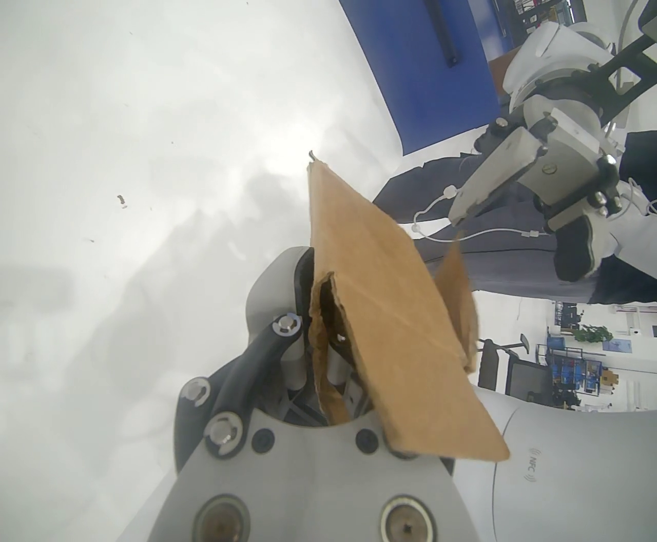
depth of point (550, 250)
Seen from the camera, point (550, 250) lies at a depth of 537 millimetres.
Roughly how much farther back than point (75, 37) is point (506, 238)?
The extra depth of point (506, 238) over point (75, 37) is 437 millimetres.
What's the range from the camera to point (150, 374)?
Along the camera's viewing axis, point (150, 374) is 223 millimetres out.
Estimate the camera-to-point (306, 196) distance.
From the lens, point (306, 196) is about 360 millimetres away.
